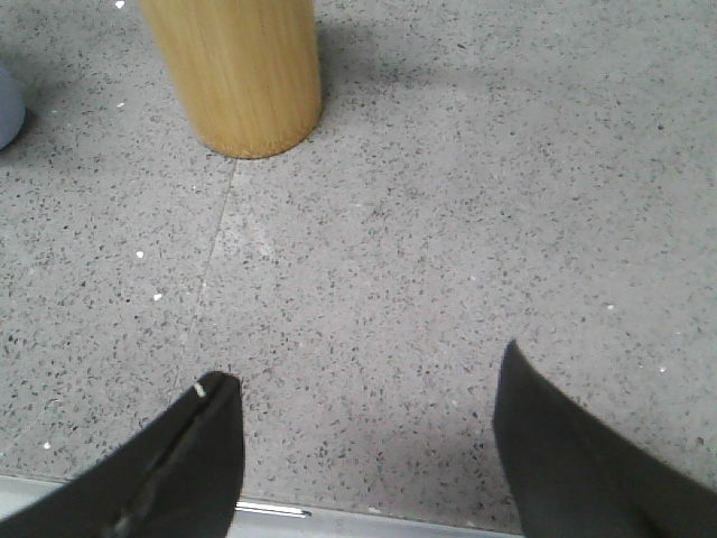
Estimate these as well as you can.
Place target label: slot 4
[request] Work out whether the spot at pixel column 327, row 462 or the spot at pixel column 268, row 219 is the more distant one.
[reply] spot at pixel column 268, row 219
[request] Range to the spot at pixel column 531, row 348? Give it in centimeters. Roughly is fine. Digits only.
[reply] 26
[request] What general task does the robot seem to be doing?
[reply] Handling objects on a surface
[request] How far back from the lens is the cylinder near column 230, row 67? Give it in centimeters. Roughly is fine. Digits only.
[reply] 26
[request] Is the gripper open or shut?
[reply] The gripper is open.
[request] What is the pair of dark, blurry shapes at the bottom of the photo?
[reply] The gripper's fingers
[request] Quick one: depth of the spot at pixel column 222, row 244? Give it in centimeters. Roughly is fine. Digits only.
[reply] 29
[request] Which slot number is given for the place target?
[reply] The place target is slot 4.
